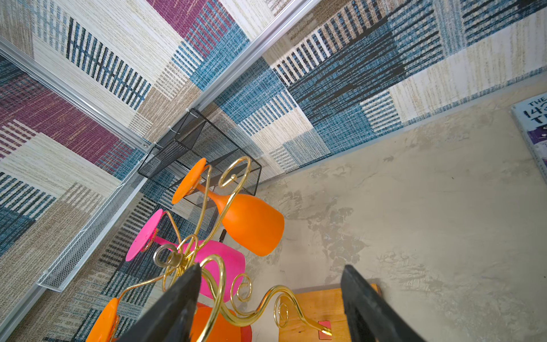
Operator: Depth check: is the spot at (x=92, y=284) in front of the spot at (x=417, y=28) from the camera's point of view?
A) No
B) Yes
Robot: A
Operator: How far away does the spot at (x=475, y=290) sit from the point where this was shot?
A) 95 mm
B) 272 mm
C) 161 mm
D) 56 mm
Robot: B
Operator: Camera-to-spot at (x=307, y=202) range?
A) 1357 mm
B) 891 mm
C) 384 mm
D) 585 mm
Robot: D
